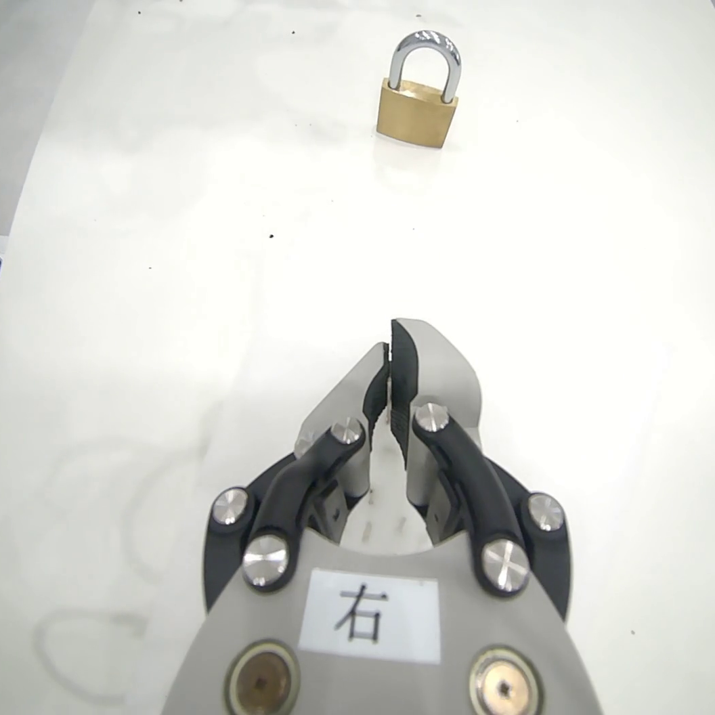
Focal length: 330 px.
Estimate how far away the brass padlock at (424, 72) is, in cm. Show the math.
Physical span ≈ 5.9 cm
Endpoints: (406, 142), (436, 32)
Span in the image = √((436 - 406)² + (142 - 32)²) = 114 px
Depth = focal length · physical span / span in the image = 330 · 5.9 / 114 = 17.1 cm
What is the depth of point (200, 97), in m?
0.20
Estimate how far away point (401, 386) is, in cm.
10.7
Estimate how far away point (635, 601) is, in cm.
16.3
